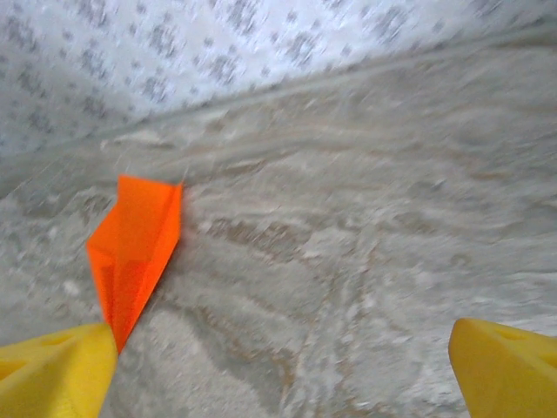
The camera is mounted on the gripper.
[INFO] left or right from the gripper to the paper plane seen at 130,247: Left
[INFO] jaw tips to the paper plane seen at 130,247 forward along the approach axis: 262 mm
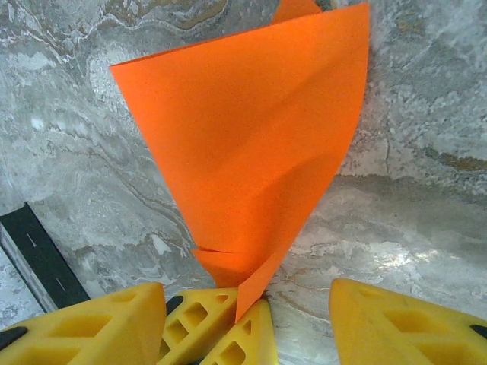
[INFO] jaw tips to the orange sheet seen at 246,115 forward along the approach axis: 42 mm
